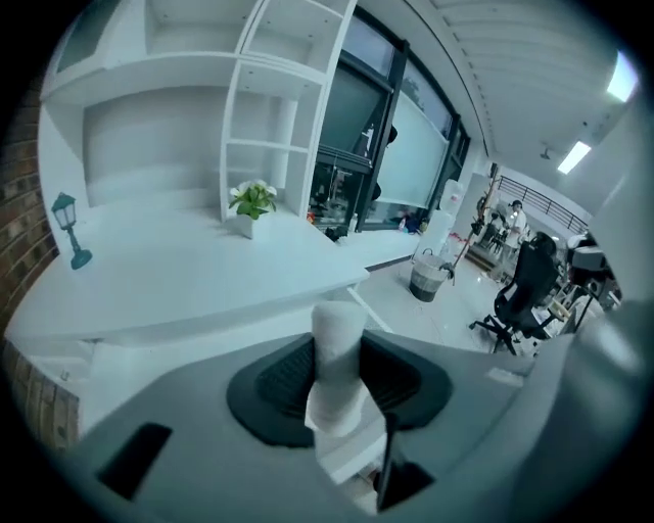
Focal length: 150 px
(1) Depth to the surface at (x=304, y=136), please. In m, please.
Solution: 0.46 m
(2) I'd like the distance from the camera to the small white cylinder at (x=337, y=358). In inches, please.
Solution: 4 in
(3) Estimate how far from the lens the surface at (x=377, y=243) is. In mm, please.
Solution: 1568 mm
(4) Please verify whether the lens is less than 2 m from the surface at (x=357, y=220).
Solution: yep
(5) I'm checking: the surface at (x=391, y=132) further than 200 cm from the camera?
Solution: nope
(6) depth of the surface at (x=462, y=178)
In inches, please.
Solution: 93 in
